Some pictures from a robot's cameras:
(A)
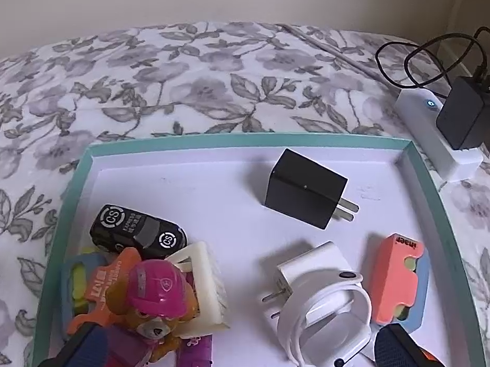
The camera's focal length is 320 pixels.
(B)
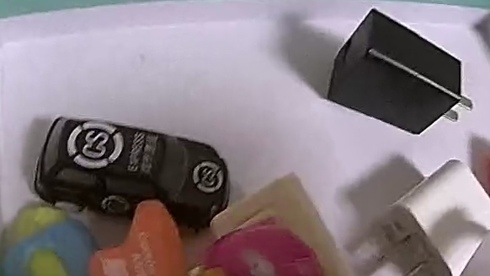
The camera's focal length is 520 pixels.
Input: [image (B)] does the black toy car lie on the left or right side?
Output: left
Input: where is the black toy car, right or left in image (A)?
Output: left
